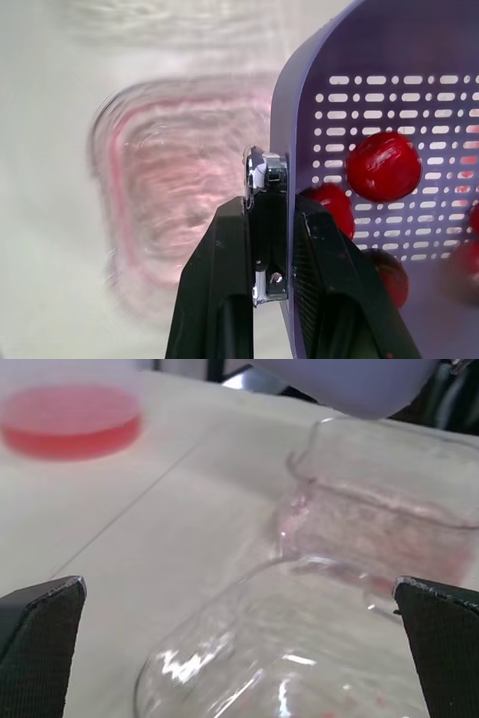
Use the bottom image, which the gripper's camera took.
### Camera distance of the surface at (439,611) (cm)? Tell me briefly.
The distance from the camera to the surface at (439,611) is 8.7 centimetres.

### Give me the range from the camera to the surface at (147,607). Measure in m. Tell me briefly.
The camera is separated from the surface at (147,607) by 0.301 metres.

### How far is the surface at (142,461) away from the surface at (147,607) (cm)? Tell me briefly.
The distance separating the surface at (142,461) and the surface at (147,607) is roughly 22.0 centimetres.

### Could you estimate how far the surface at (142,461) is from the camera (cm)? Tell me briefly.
Relative to the camera, the surface at (142,461) sits at a depth of 47.6 centimetres.

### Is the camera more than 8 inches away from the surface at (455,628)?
no

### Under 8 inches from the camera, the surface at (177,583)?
no

